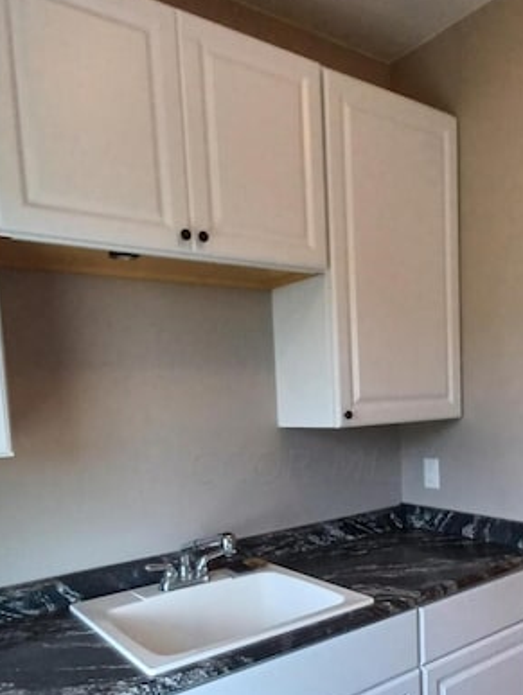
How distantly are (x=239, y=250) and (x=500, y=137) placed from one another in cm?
98

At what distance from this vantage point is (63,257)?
5.31 feet

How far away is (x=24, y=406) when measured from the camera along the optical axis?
1615mm

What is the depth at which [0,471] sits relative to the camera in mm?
1564

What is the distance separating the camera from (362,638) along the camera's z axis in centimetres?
136

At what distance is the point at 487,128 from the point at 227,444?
51.0 inches

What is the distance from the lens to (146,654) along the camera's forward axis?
1.20m

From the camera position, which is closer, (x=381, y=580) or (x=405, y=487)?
(x=381, y=580)

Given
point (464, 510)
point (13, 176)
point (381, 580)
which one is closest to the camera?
point (13, 176)

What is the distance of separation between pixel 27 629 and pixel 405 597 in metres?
0.94

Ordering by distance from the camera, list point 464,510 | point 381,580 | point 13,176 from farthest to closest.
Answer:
point 464,510 → point 381,580 → point 13,176

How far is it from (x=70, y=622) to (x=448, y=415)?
1.32 m

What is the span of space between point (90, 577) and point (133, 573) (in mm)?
124

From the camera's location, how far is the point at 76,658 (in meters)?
1.24

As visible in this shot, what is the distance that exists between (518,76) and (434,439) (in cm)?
116

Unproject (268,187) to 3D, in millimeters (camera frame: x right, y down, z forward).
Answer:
(26, -385, 1702)

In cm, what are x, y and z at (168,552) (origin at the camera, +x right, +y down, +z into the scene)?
(-28, 62, 177)

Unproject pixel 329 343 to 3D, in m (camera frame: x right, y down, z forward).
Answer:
(0.20, 0.01, 1.82)

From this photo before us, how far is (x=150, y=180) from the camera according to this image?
59.8 inches

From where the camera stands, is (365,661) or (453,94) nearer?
(365,661)

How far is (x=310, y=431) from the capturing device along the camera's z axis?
212 cm

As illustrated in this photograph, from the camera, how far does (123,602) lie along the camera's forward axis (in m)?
1.57

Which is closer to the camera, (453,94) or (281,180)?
(281,180)
